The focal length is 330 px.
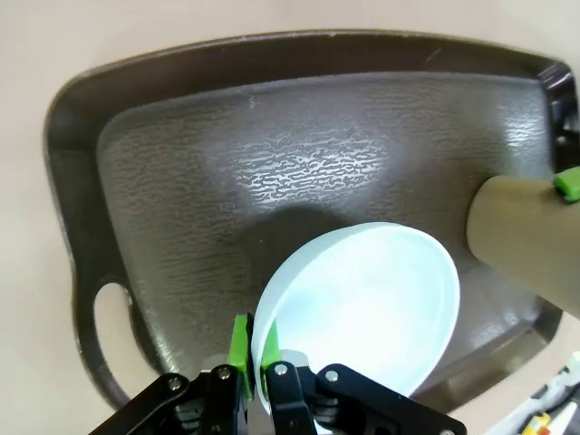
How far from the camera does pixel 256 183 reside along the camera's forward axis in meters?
0.166

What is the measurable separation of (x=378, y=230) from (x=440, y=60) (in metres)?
0.126

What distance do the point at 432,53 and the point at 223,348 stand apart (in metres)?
0.214

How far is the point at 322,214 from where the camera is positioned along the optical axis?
0.179m

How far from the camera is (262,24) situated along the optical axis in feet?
0.493

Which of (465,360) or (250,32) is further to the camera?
(465,360)

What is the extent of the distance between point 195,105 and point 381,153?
10.4cm

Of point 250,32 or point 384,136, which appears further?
point 384,136

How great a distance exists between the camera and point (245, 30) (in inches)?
5.88

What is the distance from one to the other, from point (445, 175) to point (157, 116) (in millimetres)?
175

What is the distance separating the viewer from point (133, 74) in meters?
0.124

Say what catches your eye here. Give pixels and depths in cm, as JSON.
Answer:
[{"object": "pale blue bowl", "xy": [362, 309], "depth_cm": 16.1}]

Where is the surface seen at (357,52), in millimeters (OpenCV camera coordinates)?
(38, -88, 150)

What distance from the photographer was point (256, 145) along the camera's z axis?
161 millimetres

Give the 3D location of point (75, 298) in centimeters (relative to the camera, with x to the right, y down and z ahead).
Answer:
(-9.8, 3.5, 13.2)

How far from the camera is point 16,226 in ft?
0.465

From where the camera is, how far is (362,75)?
0.551ft
